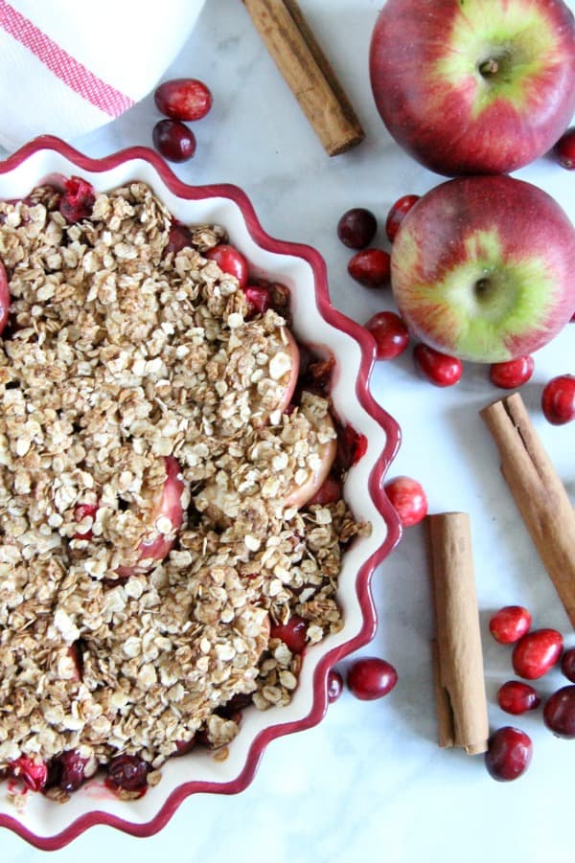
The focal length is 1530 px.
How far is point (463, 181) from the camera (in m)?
0.50
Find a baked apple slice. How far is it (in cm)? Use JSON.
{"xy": [161, 522], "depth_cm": 47.4}
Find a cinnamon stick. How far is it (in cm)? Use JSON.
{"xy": [457, 635], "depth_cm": 52.3}
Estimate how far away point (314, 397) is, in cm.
49.3
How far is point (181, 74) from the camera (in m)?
0.54
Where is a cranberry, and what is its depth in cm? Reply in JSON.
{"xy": [183, 99], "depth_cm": 53.2}
